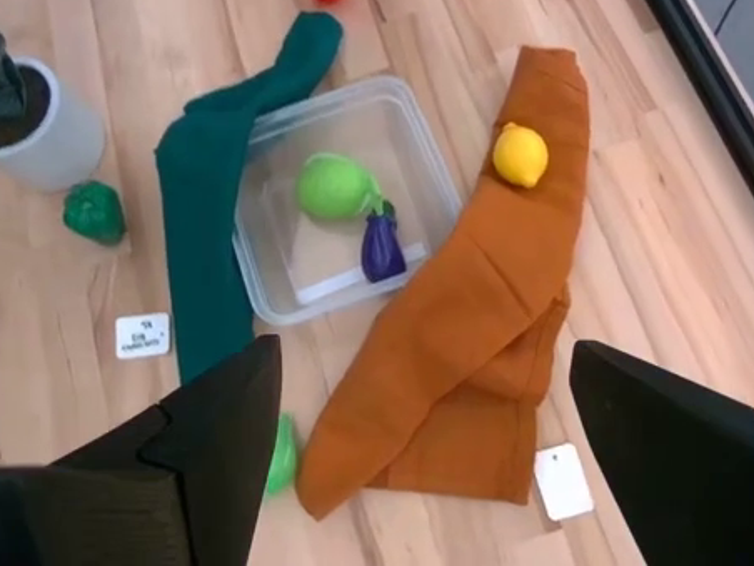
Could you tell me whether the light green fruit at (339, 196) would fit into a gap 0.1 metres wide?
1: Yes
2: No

1

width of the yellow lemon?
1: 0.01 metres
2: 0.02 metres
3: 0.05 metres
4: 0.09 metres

3

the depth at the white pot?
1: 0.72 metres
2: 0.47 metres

2

